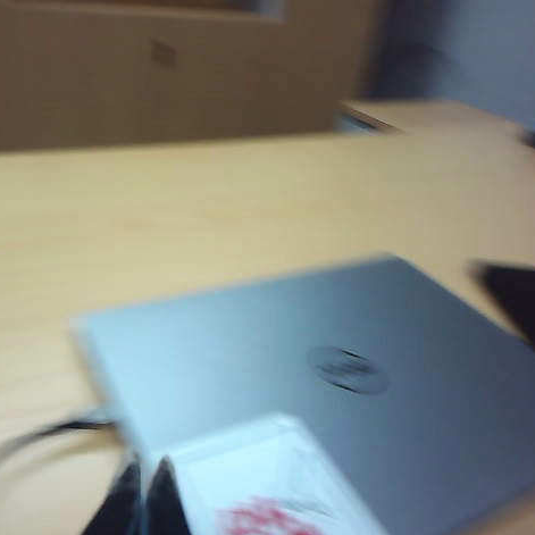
Along the approach direction, how far is the silver laptop past the fingertips?
(A) 27 cm
(B) 38 cm
(C) 20 cm
(C) 20 cm
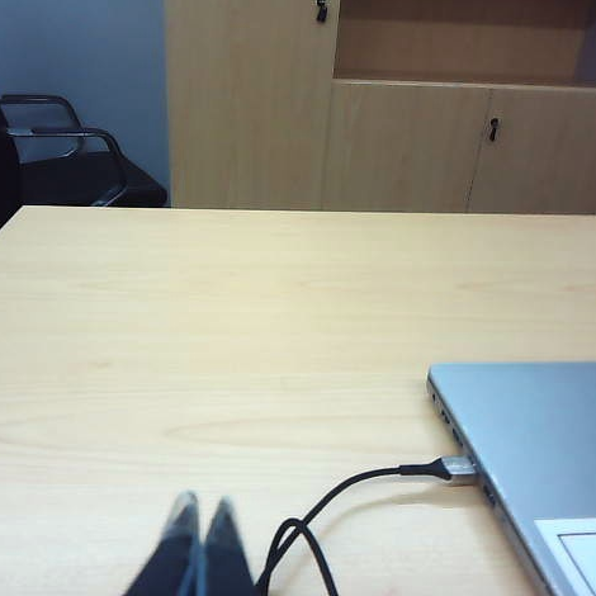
Along the approach direction, how far is the silver laptop past the fingertips?
(A) 18 cm
(B) 29 cm
(C) 44 cm
(A) 18 cm
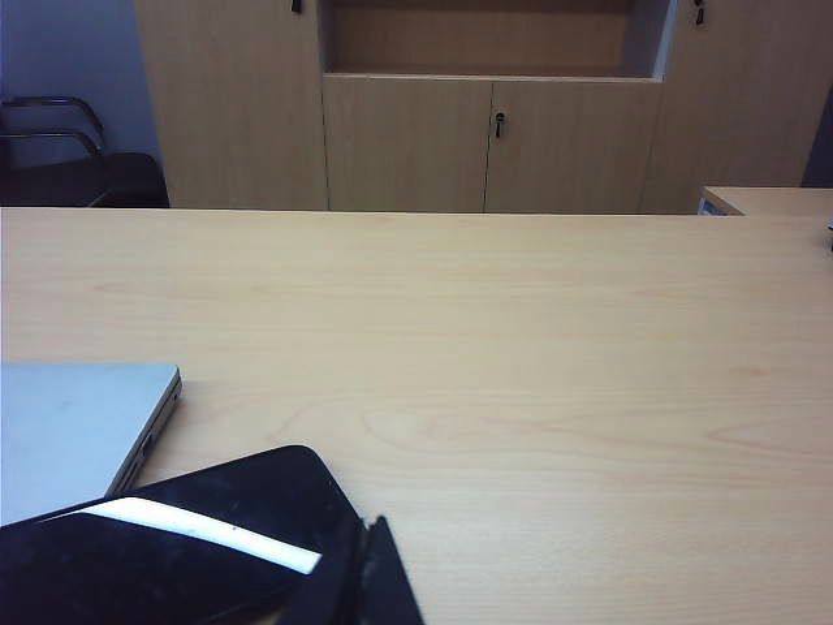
Along the approach direction, how far is the phone past the fingertips?
(A) 18 cm
(B) 11 cm
(C) 6 cm
(B) 11 cm
